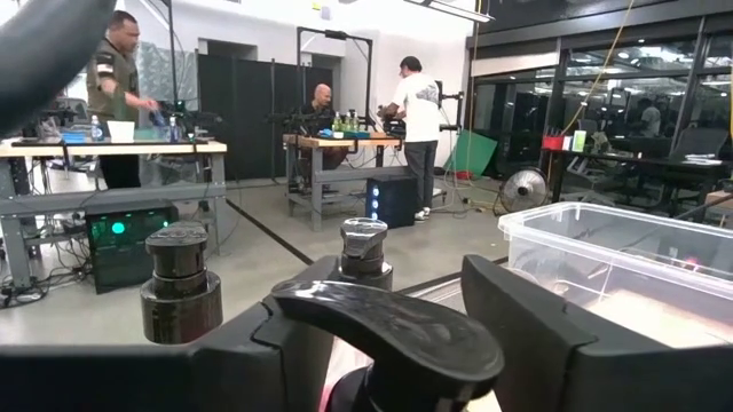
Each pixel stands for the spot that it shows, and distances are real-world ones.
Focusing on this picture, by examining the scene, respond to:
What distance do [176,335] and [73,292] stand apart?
8.788 feet

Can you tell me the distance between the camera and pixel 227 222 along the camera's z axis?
294.0 centimetres

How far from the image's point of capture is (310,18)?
508.8cm

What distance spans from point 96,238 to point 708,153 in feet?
15.548

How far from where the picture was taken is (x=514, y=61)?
504.4 centimetres

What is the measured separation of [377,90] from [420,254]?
2661 millimetres

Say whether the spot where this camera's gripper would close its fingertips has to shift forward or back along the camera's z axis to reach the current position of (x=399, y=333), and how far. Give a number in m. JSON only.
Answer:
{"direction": "back", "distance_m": 0.049}

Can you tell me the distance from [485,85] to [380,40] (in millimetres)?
1748

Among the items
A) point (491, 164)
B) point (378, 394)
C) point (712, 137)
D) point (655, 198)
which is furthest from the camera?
point (491, 164)

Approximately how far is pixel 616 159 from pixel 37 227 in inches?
180.63

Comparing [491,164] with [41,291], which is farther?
[491,164]

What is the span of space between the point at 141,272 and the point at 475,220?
3.003 m

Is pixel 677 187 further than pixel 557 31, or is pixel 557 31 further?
pixel 557 31

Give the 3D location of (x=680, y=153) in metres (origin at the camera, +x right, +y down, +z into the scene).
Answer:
(2.844, -0.508, 3.344)

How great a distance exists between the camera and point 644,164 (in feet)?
10.855

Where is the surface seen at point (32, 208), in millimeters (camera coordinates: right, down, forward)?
(-1998, -4, 2181)

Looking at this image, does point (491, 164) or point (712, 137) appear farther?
point (491, 164)

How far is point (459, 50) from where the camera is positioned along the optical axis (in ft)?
17.829

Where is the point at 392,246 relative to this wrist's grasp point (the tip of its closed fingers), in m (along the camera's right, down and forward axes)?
(0.186, 0.292, 3.014)

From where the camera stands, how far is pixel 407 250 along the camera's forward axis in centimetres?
304.7

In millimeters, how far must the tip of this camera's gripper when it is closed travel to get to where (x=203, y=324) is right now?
95

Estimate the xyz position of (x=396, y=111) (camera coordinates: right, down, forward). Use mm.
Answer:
(267, -936, 3546)

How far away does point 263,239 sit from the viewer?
3185 mm

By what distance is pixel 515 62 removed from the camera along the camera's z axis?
5031 mm

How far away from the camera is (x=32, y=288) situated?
7.071ft

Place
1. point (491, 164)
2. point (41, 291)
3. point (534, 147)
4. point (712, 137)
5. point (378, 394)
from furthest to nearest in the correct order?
point (491, 164)
point (534, 147)
point (712, 137)
point (41, 291)
point (378, 394)

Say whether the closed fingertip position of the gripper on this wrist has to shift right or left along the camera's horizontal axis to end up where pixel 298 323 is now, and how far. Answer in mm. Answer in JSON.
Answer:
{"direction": "left", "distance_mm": 23}
